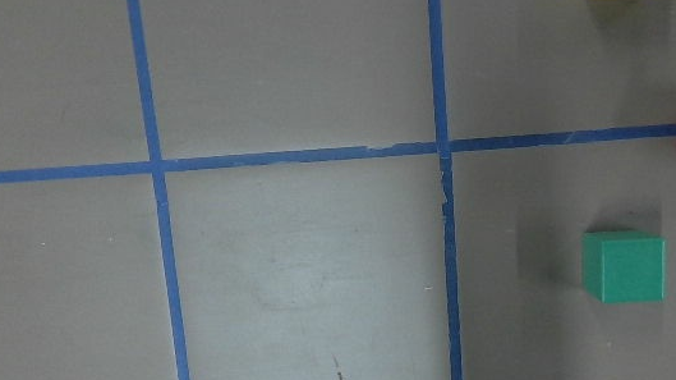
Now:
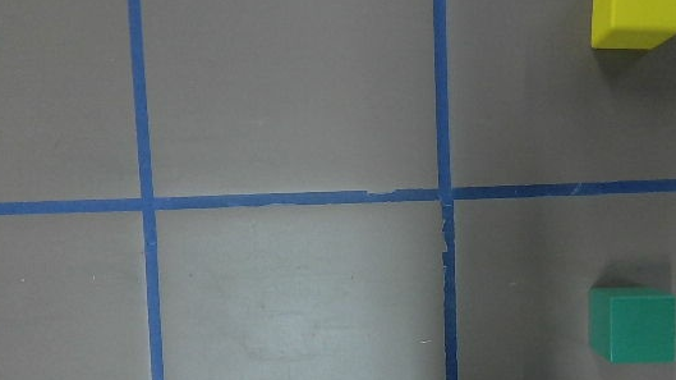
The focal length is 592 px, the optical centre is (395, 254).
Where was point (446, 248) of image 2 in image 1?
[445, 199]
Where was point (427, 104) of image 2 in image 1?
[423, 58]
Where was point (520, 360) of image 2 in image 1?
[518, 302]
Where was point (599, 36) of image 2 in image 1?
out of view
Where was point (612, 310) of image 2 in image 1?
[604, 253]
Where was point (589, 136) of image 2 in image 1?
[582, 84]
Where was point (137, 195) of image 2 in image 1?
[145, 158]
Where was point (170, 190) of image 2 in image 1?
[177, 152]
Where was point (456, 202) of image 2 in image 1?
[454, 155]
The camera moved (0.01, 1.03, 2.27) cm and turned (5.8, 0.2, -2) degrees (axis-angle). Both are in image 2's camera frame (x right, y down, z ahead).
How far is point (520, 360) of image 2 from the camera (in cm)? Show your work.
In image 1: (518, 302)
Lens distortion: small
With the camera's turn undone = (518, 302) rotated by (-5.8, -0.2, 2) degrees = (515, 367)
Parallax in y = 367 - 360 = 7 px, too small to triangulate
Depth ≈ 48.1 cm
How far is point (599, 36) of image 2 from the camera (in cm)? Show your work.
In image 1: out of view, so can't triangulate
Depth ≈ 44.0 cm
